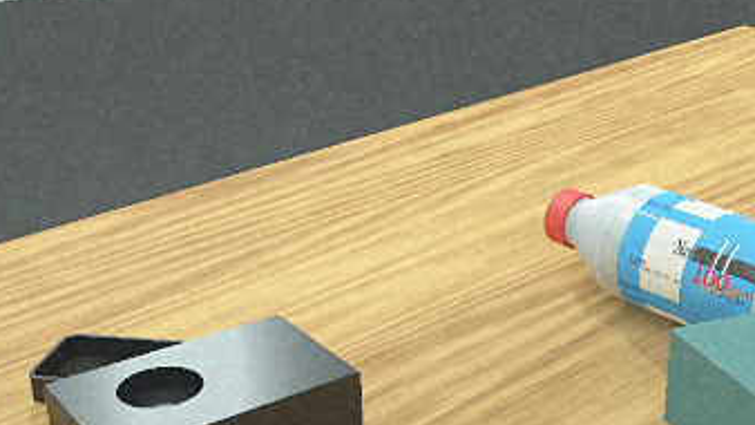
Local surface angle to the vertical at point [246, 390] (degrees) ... 90°
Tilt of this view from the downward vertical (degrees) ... 69°
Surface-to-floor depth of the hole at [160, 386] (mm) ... 9 millimeters
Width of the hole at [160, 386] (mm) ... 33 millimeters
